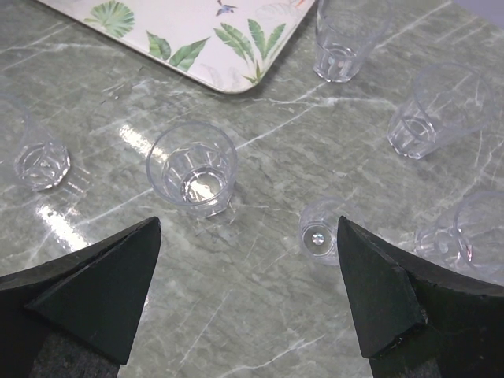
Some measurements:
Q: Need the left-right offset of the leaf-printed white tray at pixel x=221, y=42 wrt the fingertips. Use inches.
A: It's 1.9 inches left.
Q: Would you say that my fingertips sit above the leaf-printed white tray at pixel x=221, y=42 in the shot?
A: No.
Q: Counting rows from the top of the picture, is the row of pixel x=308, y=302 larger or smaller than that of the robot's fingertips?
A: The row number is larger for pixel x=308, y=302.
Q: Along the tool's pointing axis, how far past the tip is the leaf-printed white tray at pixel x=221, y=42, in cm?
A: Roughly 34.8 centimeters.
